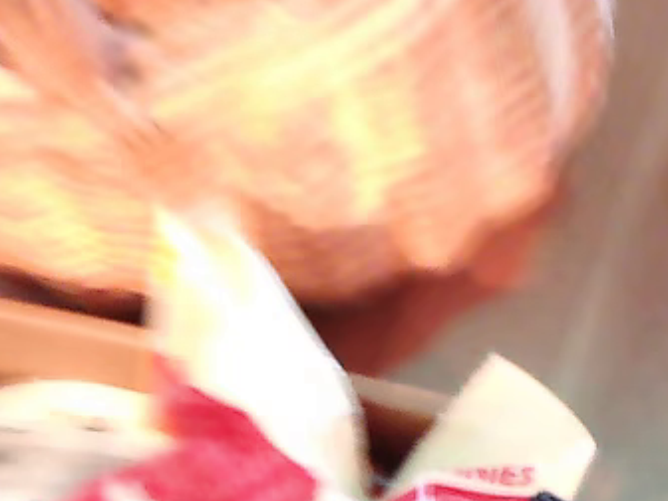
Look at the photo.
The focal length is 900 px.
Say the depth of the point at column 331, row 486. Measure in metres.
0.159m
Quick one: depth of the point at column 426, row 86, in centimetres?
19.3cm
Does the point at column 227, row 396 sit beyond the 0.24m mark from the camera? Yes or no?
no
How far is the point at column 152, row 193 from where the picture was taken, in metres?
0.201m
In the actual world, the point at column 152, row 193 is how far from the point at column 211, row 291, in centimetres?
3.3cm
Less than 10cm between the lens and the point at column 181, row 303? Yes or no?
no
